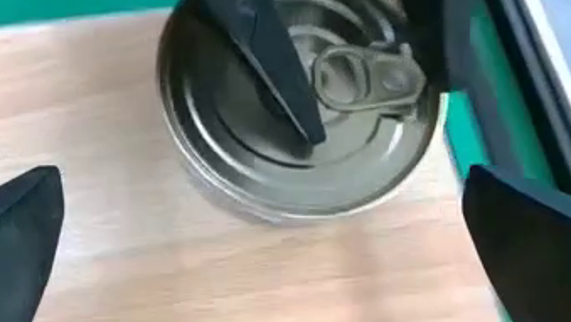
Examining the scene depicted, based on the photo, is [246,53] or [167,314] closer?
[246,53]

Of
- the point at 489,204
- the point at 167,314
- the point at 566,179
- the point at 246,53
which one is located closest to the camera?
the point at 489,204

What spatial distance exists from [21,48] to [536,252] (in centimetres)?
18.9

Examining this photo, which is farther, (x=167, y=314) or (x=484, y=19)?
(x=484, y=19)

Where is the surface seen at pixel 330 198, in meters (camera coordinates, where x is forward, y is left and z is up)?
(0.163, -0.013, -0.010)

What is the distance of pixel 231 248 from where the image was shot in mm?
197

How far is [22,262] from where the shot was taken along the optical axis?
8.6 cm

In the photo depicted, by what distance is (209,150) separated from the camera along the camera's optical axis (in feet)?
0.519

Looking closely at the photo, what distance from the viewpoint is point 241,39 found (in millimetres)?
137

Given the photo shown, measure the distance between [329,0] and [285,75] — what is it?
0.039 metres

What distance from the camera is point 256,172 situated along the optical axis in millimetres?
160

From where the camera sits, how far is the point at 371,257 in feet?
0.675

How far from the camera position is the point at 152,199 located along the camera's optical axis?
0.196m

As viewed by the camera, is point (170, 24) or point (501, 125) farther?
point (501, 125)

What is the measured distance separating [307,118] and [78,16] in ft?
0.889

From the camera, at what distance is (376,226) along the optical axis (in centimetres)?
20.9

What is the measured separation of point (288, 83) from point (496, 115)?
0.293 meters

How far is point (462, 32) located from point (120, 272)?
133mm

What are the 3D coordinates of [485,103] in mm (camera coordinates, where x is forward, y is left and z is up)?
(401, -141, 42)

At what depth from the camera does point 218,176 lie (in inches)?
6.17

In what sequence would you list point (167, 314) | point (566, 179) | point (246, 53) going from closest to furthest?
point (246, 53), point (167, 314), point (566, 179)

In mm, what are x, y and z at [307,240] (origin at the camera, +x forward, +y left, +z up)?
(203, -7, -28)
